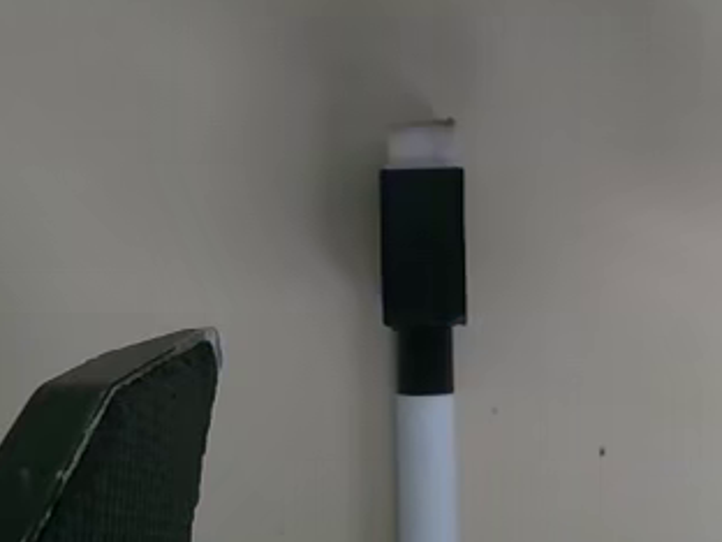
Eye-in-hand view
A straight line from the surface at (x=406, y=49) to the white marker at (x=424, y=482) would be 7 cm long.
The distance of the surface at (x=510, y=177) from the surface at (x=709, y=119) is about 3 cm.
Seen from the camera, the white marker at (x=424, y=482) lies at a depth of 14 cm.
When the surface at (x=406, y=49) and the surface at (x=56, y=501) are compared by distance to the camera, the closer is the surface at (x=56, y=501).
The picture puts the surface at (x=528, y=448) at a depth of 14 cm.
The distance between the camera and the surface at (x=15, y=503) comes out to 7 cm.
The direct distance between the surface at (x=528, y=448) and the surface at (x=15, y=503) works out to 9 cm.
From the lens, the surface at (x=709, y=119) is about 14 cm away.
